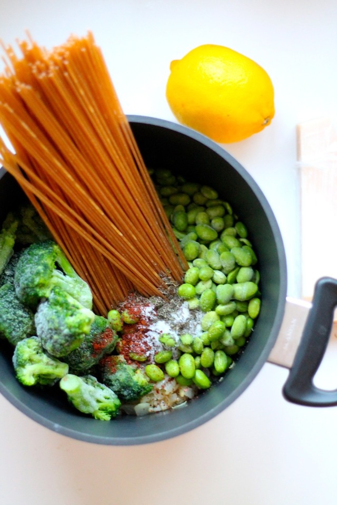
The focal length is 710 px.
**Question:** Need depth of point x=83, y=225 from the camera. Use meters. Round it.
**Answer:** 0.50 meters.

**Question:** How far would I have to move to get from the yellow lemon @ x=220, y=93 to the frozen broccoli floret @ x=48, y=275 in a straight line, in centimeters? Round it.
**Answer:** 19 centimeters.

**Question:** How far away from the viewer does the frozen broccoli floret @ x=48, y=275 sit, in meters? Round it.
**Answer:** 0.48 meters.

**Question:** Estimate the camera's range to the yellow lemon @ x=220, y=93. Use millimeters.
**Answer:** 532 millimeters.

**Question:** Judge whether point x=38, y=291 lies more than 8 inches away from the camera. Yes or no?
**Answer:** Yes.

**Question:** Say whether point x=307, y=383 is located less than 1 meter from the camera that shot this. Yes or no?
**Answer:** Yes.

